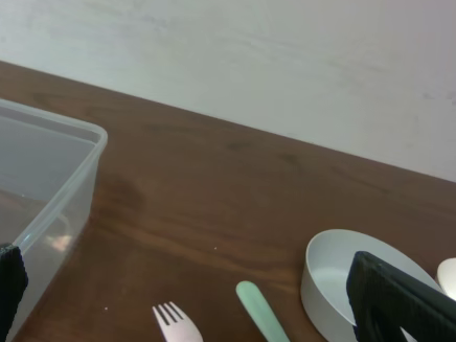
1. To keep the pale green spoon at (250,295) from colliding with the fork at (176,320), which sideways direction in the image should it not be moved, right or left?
Left
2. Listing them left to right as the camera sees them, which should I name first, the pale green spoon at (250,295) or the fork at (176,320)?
The fork
